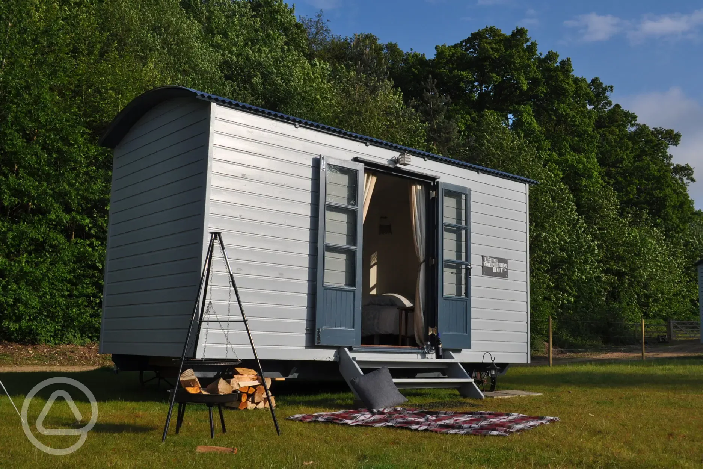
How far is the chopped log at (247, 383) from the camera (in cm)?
663.3
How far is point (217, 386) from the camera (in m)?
5.883
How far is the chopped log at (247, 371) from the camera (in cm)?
676.6
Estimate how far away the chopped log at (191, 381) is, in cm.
565.6
